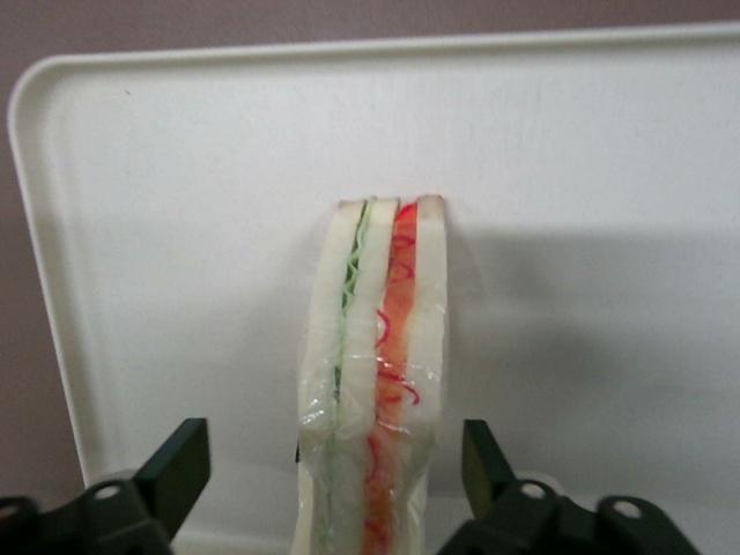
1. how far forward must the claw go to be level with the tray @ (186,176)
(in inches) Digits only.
2.4
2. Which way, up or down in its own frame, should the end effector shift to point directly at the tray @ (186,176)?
up
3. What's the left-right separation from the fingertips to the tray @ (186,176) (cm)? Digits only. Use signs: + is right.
-7.4
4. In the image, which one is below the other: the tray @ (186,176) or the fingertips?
the fingertips
